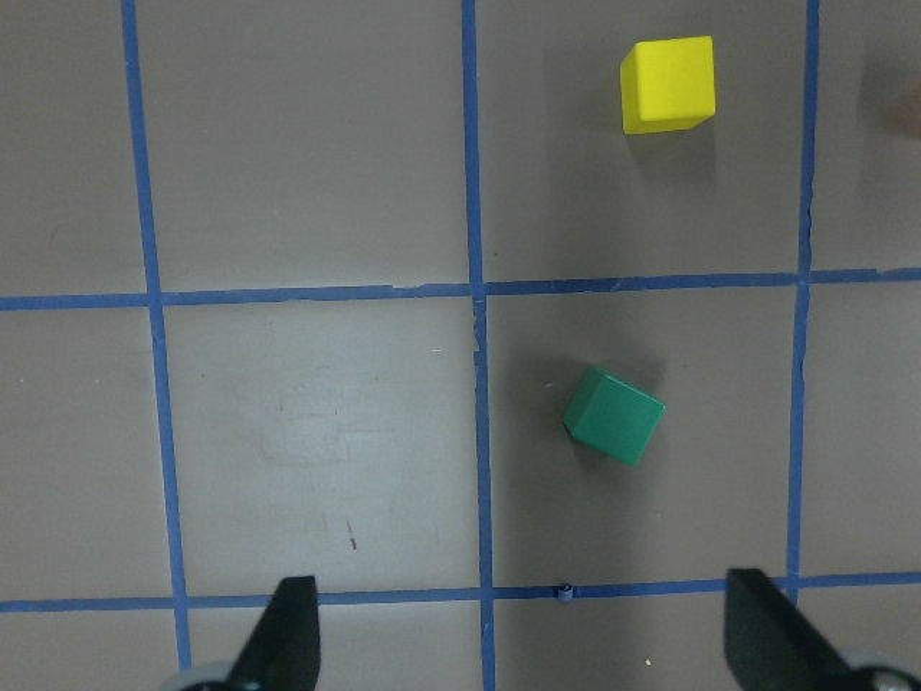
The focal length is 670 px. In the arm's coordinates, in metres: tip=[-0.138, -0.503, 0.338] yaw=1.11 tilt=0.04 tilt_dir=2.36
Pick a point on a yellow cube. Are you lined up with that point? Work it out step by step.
Yellow cube: pixel (667, 75)
Going straight down, the gripper lands at: (479, 388)
Offset right in the picture ≈ 0.122 m
Offset up in the picture ≈ 0.208 m
Picture right, in the arm's axes = (cos(yaw), sin(yaw)) = (cos(1.11), sin(1.11)) = (0.445, 0.896)
Picture up, in the arm's axes = (-sin(yaw), cos(yaw)) = (-0.896, 0.445)
Move = offset right · picture right + offset up · picture up = 0.122 · (0.445, 0.896) + 0.208 · (-0.896, 0.445) = (-0.132, 0.202) m
Target = tip + move = (-0.138, -0.503) + (-0.132, 0.202) = (-0.270, -0.301) m
Length of the move = √((-0.132)² + 0.202²) = 0.241 m
Lined up (within 0.02 m)? 0.241 ≥ 0.02, so no
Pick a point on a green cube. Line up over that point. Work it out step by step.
Green cube: pixel (612, 416)
Going straight down, the gripper lands at: (479, 388)
Offset right in the picture ≈ 0.089 m
Offset up in the picture ≈ -0.014 m
Picture right, in the arm's axes = (cos(yaw), sin(yaw)) = (cos(1.11), sin(1.11)) = (0.445, 0.896)
Picture up, in the arm's axes = (-sin(yaw), cos(yaw)) = (-0.896, 0.445)
Move = offset right · picture right + offset up · picture up = 0.089 · (0.445, 0.896) + (-0.014) · (-0.896, 0.445) = (0.052, 0.074) m
Target = tip + move = (-0.138, -0.503) + (0.052, 0.074) = (-0.086, -0.429) m
Length of the move = √(0.052² + 0.074²) = 0.090 m
Lined up before moving (within 0.02 m)? 0.090 ≥ 0.02, so no
